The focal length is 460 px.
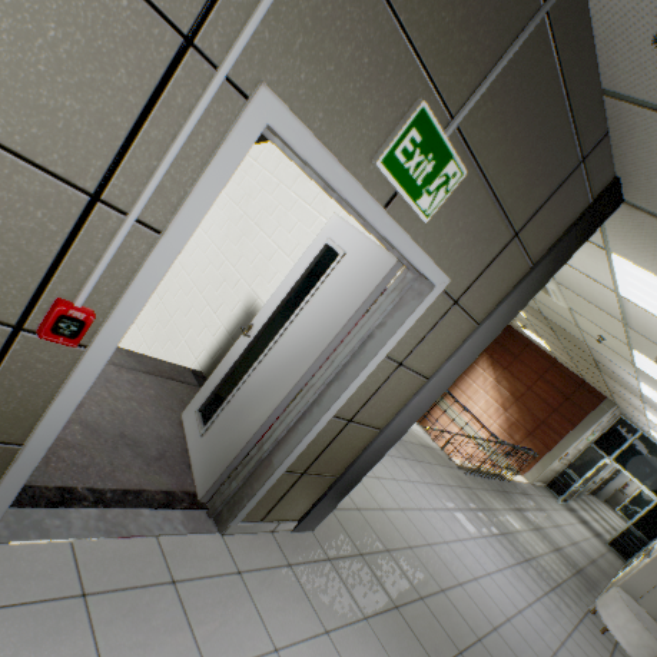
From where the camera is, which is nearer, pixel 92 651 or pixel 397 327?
pixel 92 651

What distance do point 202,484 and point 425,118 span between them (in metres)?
2.59

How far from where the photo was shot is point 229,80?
1.41m

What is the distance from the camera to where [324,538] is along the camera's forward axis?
12.1ft

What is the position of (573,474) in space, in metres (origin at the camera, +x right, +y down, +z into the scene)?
(7.94, 4.80, 14.72)

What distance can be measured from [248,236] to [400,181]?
3.30 metres

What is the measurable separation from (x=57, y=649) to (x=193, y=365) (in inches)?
131

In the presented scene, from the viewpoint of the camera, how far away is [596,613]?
704 centimetres

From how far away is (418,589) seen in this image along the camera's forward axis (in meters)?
4.04

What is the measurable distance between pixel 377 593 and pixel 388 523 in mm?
1255

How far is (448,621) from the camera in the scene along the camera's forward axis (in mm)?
3915

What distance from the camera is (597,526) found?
1595 centimetres

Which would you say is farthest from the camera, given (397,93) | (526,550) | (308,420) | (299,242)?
(526,550)

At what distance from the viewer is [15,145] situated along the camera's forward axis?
1202 millimetres

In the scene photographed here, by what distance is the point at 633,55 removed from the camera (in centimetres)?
207

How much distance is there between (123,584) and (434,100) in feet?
8.53

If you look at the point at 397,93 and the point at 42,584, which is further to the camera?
the point at 42,584

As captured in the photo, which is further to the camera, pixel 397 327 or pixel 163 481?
pixel 163 481

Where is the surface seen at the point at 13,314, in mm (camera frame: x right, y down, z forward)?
(-993, -39, 1424)

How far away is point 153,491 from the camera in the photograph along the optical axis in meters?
2.84

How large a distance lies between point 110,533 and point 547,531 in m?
10.0

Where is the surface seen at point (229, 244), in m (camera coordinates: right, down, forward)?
(-1.11, -0.91, 5.19)

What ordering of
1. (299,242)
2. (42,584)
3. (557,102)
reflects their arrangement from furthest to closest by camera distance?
(299,242), (557,102), (42,584)
